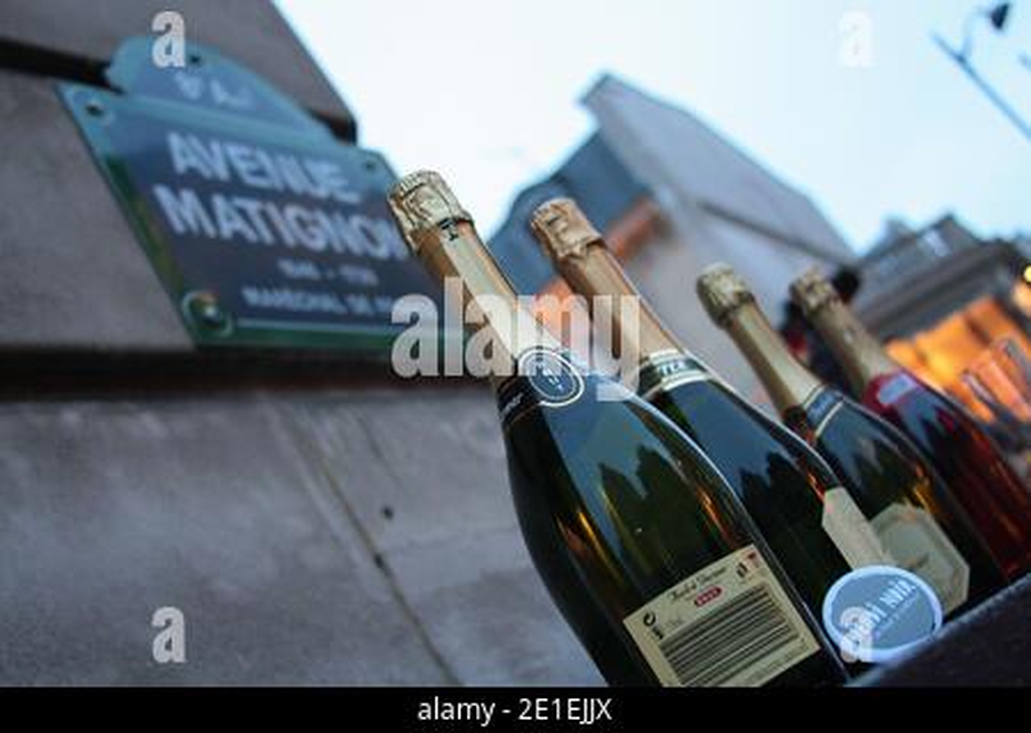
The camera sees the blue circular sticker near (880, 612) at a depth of 649 millimetres.
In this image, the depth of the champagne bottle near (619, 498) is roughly 761 millimetres.
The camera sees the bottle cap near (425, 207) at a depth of 799 millimetres.
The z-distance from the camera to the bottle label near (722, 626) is 643 millimetres.
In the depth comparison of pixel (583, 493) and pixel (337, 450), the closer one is pixel (583, 493).
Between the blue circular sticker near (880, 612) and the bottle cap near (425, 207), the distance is 311 millimetres.
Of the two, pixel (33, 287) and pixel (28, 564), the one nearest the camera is pixel (28, 564).
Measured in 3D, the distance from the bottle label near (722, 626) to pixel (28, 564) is 365 millimetres.
